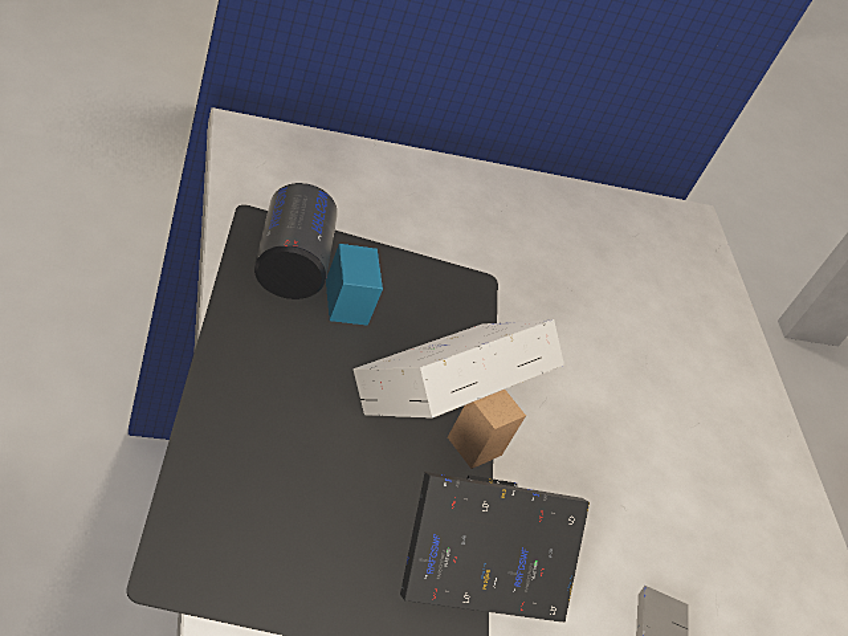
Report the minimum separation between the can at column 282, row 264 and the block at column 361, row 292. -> 0.005 metres
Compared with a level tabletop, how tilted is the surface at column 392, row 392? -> 90 degrees
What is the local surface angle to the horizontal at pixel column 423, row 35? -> 90 degrees
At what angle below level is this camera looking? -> 43 degrees
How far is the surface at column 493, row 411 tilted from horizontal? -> 0 degrees
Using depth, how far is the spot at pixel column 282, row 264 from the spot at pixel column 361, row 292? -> 0.084 metres
